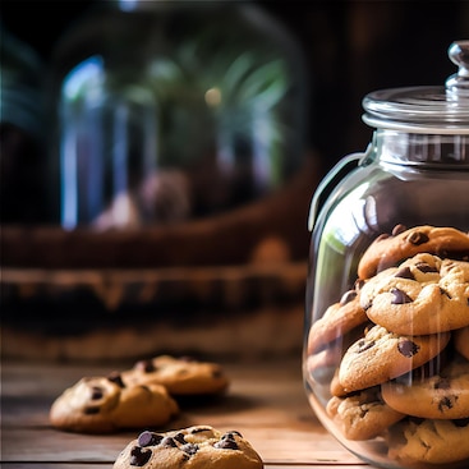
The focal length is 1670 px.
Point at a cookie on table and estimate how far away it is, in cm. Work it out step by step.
Location: (187, 460)
Edges: (114, 464), (260, 458)
Span in the image = √((260 − 114)² + (464 − 458)²) = 146 px
Real span ≈ 6.8 cm
Distance = focal length × real span ÷ span in the image = 1670 × 6.8 ÷ 146 = 77.8 cm
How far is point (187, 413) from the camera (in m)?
0.916
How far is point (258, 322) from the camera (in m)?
1.045
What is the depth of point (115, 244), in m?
1.065
